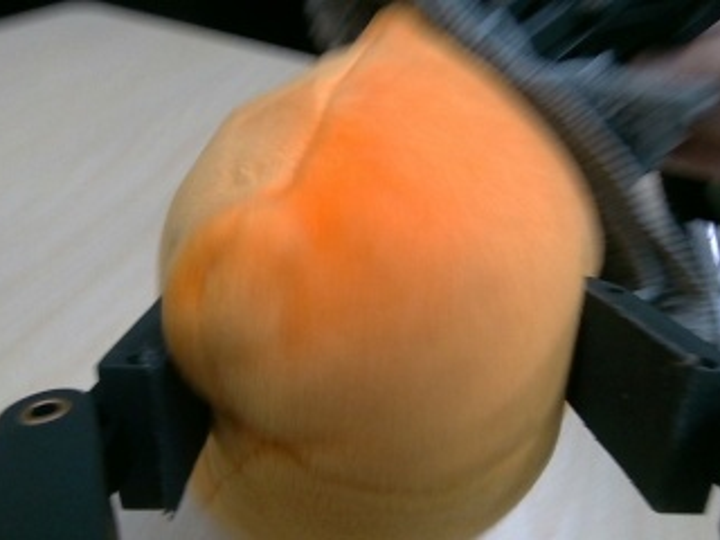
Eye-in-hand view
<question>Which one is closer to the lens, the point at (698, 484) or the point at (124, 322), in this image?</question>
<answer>point at (698, 484)</answer>
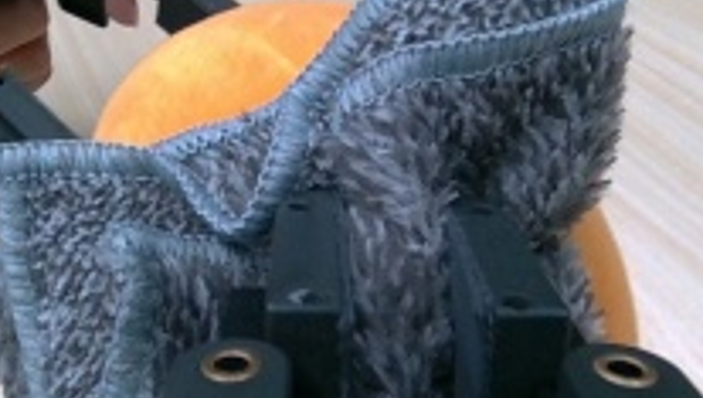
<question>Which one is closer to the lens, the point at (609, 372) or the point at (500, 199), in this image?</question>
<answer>point at (609, 372)</answer>
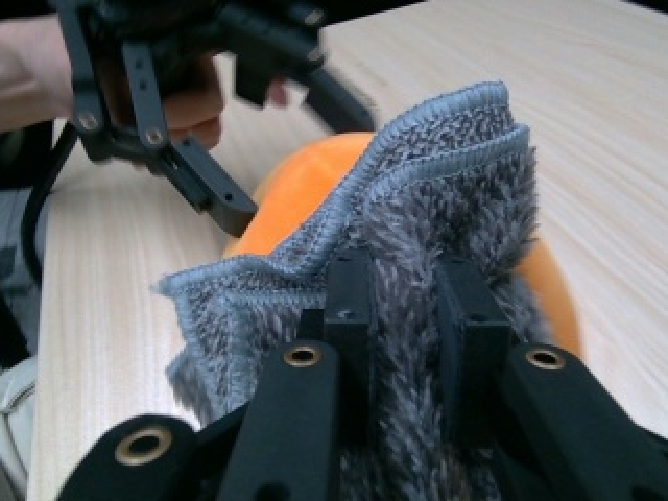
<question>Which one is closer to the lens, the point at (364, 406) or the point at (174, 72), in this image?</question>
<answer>point at (364, 406)</answer>
